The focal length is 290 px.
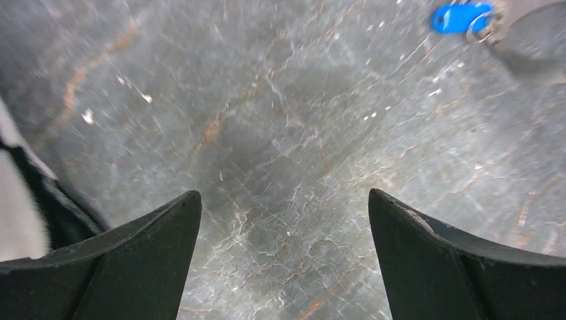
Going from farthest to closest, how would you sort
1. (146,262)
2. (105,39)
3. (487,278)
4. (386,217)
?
(105,39) → (386,217) → (146,262) → (487,278)

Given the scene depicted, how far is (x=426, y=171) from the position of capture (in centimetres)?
24.5

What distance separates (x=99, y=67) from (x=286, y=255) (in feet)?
0.691

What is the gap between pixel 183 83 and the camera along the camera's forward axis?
0.230 m

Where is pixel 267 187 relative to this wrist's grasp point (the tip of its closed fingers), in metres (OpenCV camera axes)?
(-0.014, 0.003, 0.085)

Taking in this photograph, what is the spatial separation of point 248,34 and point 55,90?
0.515 feet

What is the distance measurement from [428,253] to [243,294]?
184 millimetres

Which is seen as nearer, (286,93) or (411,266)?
(411,266)

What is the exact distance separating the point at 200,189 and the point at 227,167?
28mm

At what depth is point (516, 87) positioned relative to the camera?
25.2 centimetres

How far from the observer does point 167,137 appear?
22.9 cm

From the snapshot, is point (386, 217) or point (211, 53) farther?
point (211, 53)

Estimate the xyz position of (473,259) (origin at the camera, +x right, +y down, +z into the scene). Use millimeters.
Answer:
(44, 23, 67)

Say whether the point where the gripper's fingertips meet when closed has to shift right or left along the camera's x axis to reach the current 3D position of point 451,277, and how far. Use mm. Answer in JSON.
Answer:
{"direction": "right", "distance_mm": 45}

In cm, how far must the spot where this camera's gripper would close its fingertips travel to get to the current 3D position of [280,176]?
8.7

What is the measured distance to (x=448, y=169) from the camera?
247 mm

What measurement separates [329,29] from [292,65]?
44mm

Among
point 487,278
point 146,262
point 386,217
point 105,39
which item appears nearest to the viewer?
point 487,278

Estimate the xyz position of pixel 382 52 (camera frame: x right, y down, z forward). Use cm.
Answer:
(8.0, -9.2, 24.2)

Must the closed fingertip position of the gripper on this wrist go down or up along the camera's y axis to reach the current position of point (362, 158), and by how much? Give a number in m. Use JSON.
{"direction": "up", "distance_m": 0.021}

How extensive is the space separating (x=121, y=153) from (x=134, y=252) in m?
0.168

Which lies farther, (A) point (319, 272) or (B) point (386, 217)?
(A) point (319, 272)

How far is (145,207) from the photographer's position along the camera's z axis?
0.227 metres

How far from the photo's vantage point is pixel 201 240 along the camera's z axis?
0.756 ft

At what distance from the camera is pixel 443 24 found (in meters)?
0.239

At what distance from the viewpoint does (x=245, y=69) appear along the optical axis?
0.233 meters

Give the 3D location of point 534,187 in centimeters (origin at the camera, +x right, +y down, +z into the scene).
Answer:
(21.8, 2.3, 25.3)
